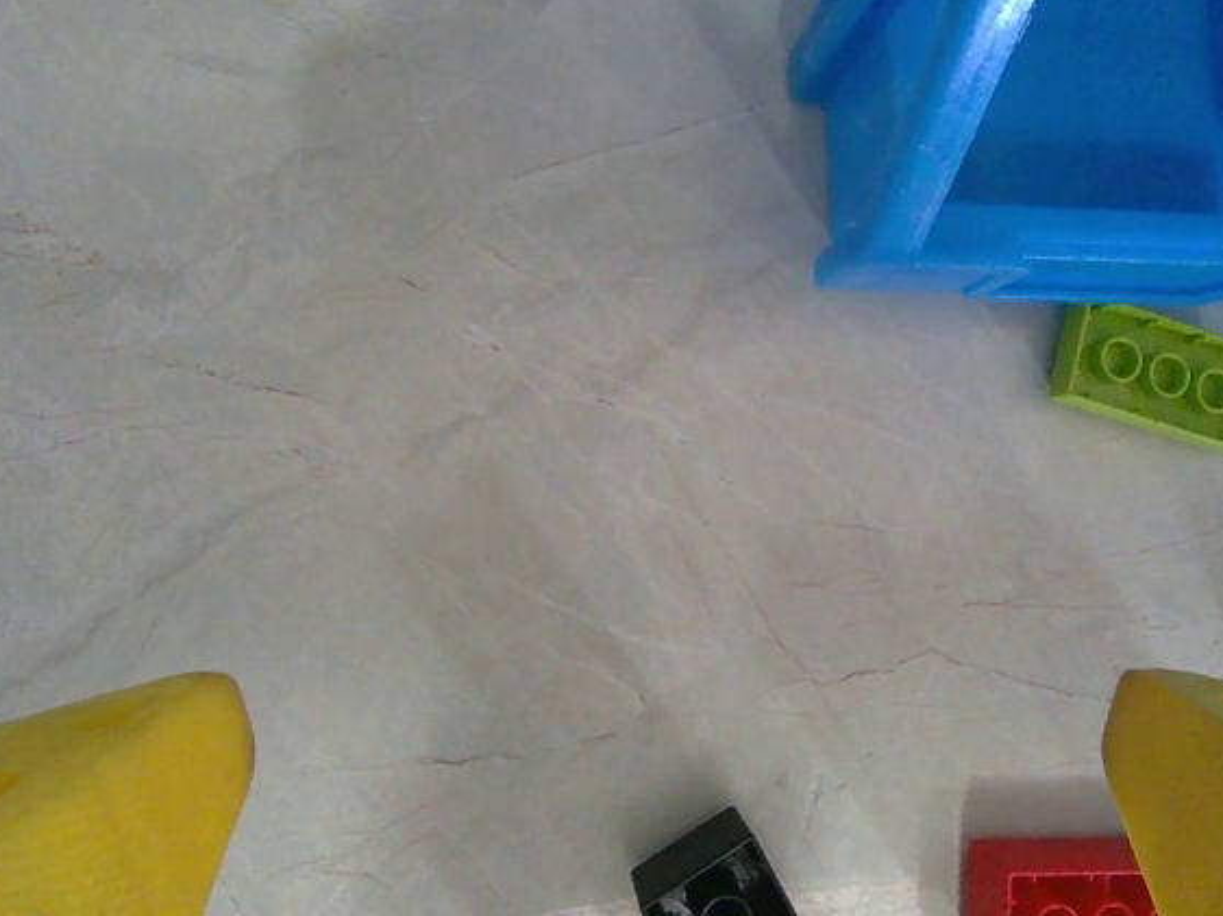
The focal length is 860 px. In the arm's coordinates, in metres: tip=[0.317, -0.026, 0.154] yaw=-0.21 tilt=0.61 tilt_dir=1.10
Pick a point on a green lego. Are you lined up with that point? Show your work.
Green lego: pixel (1147, 370)
Going straight down, the gripper lands at: (580, 598)
Gap right in the picture ≈ 0.162 m
Gap up in the picture ≈ 0.060 m
Picture right, in the arm's axes = (cos(yaw), sin(yaw)) = (cos(-0.21), sin(-0.21)) = (0.978, -0.208)
Picture up, in the arm's axes = (-sin(yaw), cos(yaw)) = (0.208, 0.978)
Move = gap right * picture right + gap up * picture up = 0.162 * (0.978, -0.208) + 0.060 * (0.208, 0.978) = (0.171, 0.025) m
New position = tip + move = (0.317, -0.026) + (0.171, 0.025) = (0.488, -0.001) m
Length of the move = sqrt(0.171^2 + 0.025^2) = 0.173 m
Lined up (within 0.02 m)? 0.173 >= 0.02, so no
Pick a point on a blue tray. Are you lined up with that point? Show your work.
Blue tray: pixel (1132, 120)
Going straight down, the gripper lands at: (580, 598)
Gap right in the picture ≈ 0.168 m
Gap up in the picture ≈ 0.139 m
Picture right, in the arm's axes = (cos(yaw), sin(yaw)) = (cos(-0.21), sin(-0.21)) = (0.978, -0.208)
Picture up, in the arm's axes = (-sin(yaw), cos(yaw)) = (0.208, 0.978)
Move = gap right * picture right + gap up * picture up = 0.168 * (0.978, -0.208) + 0.139 * (0.208, 0.978) = (0.193, 0.101) m
New position = tip + move = (0.317, -0.026) + (0.193, 0.101) = (0.510, 0.075) m
Length of the move = sqrt(0.193^2 + 0.101^2) = 0.218 m
Lined up (within 0.02 m)? 0.218 >= 0.02, so no
